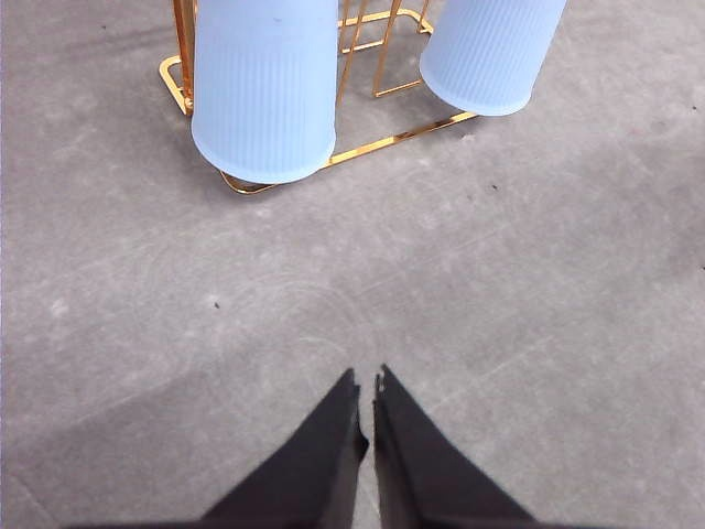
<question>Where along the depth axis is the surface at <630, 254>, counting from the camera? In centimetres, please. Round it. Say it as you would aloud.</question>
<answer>thirty-seven centimetres</answer>
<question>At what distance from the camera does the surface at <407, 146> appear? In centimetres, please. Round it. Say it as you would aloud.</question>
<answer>thirty-eight centimetres</answer>
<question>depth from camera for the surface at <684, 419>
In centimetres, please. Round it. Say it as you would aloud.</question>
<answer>thirty-one centimetres</answer>
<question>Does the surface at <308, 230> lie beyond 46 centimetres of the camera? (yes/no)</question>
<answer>no</answer>
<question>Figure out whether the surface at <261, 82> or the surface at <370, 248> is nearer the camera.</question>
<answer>the surface at <261, 82></answer>
